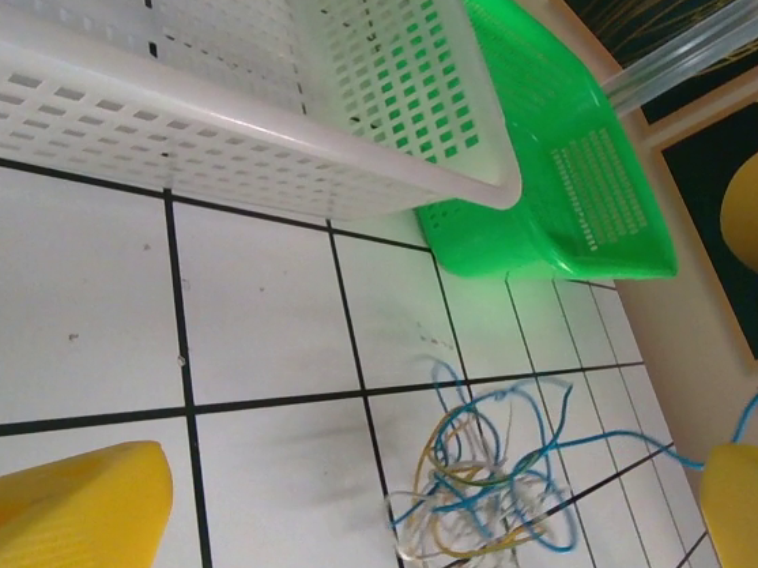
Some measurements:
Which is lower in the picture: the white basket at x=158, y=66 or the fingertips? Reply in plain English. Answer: In the picture, the fingertips appear lower than the white basket at x=158, y=66.
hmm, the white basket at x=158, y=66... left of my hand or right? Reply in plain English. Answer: That's left.
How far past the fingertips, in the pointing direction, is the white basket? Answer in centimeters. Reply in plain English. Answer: The white basket: 7.8 centimetres.
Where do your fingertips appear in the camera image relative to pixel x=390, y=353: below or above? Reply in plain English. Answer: The fingertips appear below pixel x=390, y=353 in the camera image.
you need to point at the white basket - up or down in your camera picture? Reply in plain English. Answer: Go up.
